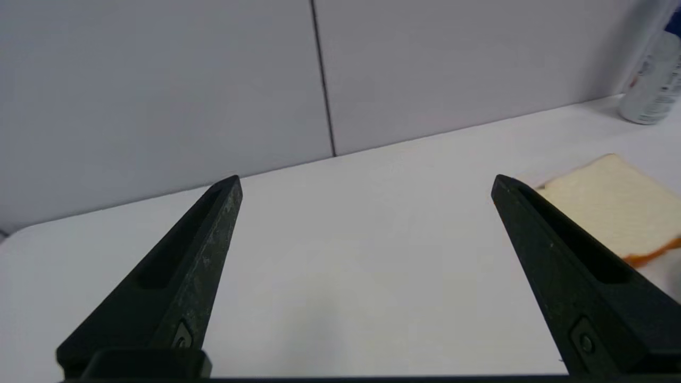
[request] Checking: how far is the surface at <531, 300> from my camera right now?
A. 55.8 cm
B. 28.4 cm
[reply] B
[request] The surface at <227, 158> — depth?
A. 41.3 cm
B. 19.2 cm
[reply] A
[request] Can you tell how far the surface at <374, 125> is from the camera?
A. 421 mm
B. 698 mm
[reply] A
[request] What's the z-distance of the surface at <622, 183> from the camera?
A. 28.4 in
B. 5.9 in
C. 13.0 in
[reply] C
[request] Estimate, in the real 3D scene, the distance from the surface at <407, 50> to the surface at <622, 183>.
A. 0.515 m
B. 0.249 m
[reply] B
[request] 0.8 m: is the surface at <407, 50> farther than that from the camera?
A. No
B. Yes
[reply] A
